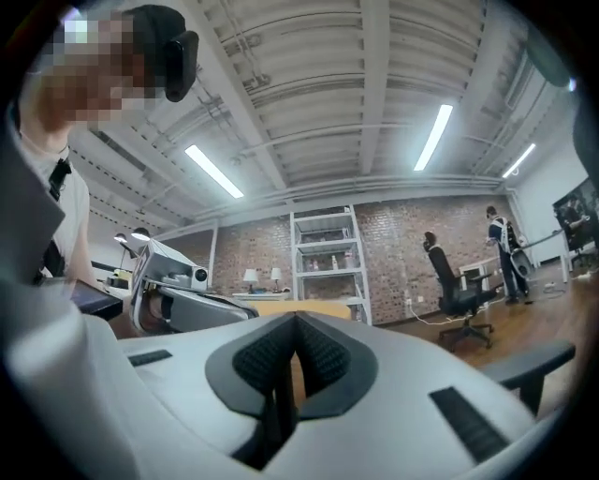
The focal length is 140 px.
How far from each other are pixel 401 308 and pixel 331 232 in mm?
1833

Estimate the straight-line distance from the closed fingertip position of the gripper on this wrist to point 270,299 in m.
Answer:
1.834

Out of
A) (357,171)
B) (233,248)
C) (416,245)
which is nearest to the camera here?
(416,245)

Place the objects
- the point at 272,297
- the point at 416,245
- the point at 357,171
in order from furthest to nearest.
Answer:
the point at 357,171 > the point at 416,245 > the point at 272,297

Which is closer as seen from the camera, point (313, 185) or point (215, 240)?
point (313, 185)

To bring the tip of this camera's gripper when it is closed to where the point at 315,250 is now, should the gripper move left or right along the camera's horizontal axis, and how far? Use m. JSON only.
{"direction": "right", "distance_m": 0.337}

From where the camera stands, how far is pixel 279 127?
171.3cm

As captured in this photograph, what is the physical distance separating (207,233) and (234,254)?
3.843 feet

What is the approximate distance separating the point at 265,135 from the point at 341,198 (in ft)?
6.038

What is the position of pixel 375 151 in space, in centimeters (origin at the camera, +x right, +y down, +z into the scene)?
(141.3, -157.1, 207.9)

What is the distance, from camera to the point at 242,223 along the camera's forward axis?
318.1 centimetres

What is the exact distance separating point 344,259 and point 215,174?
8.007 feet

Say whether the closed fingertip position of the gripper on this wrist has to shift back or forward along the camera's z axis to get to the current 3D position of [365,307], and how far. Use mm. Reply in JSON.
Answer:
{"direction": "forward", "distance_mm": 1495}

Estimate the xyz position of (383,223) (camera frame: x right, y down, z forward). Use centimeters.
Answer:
(163.5, -30.5, 240.5)

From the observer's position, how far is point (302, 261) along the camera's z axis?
256.7cm

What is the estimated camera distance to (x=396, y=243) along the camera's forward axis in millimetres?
2234

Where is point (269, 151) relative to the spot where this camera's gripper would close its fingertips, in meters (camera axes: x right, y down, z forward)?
(-0.378, -1.305, 1.688)

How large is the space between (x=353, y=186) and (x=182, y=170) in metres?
3.263

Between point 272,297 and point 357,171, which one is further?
point 357,171

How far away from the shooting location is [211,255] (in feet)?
10.083

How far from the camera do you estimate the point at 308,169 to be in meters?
2.534

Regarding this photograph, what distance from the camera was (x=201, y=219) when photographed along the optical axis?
353.2 cm

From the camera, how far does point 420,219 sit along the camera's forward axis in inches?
87.38

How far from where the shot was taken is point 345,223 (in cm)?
234.8

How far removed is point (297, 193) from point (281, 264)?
54.71 inches

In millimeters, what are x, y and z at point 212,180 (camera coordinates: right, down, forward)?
(-1719, -1224, 2547)
